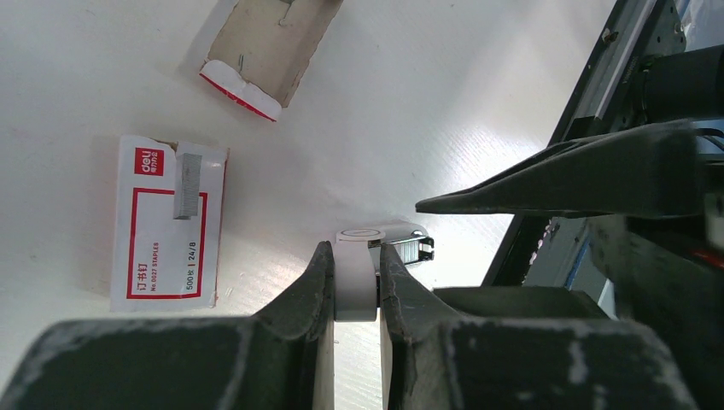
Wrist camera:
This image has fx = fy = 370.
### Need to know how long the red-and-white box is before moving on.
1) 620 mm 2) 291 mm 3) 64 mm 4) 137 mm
3

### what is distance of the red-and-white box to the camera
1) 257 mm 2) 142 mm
2

